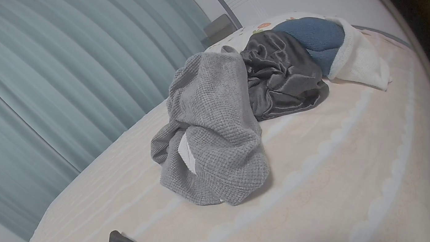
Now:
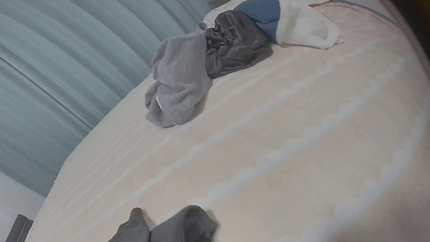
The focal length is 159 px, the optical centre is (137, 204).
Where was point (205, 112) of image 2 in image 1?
[283, 186]
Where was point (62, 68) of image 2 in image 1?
[52, 106]
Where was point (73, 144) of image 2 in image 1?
[59, 188]
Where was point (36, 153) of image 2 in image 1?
[20, 195]
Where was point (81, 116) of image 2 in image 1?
[70, 159]
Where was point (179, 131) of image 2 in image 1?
[238, 222]
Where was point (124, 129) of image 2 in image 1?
[119, 187]
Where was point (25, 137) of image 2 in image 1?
[9, 176]
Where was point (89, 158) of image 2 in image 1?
[72, 217]
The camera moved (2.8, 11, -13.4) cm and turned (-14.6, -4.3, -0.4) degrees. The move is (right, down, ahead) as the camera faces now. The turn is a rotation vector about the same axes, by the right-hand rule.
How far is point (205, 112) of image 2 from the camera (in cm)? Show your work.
Same point in image 1: (283, 186)
Lens distortion: too large to triangulate
Depth ≈ 23.0 cm
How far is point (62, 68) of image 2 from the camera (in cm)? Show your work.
Same point in image 1: (52, 106)
Lens distortion: too large to triangulate
Depth ≈ 103.1 cm
